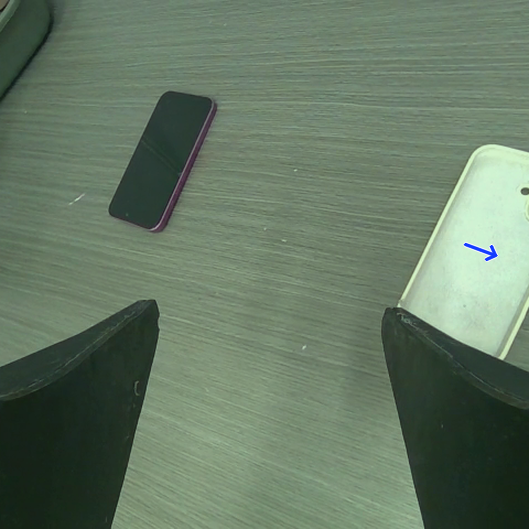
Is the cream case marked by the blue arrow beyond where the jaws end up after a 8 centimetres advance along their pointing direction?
Yes
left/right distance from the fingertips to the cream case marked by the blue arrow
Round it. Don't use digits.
Right: fifteen centimetres
